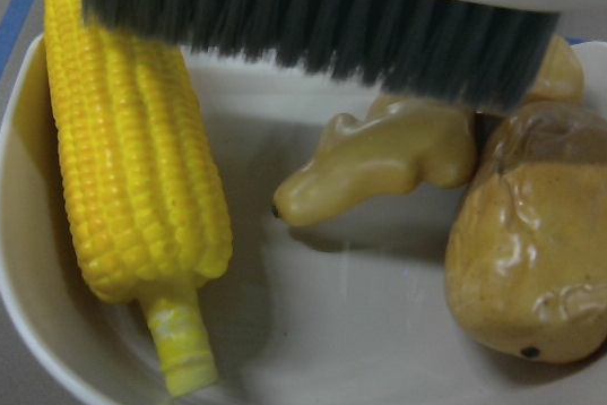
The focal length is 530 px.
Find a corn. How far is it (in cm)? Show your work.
Location: (146, 206)
Opposite edges: (61, 168), (206, 137)
Size in pixels = sqrt((206 - 61)**2 + (168 - 137)**2) = 148 px
Physical size ~ 4.6 cm
Distance from the camera = focal length * physical size / size in pixels = 530 * 4.6 / 148 = 16.5 cm
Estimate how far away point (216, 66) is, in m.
0.231
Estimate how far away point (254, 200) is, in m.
0.204
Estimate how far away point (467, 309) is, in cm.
15.9
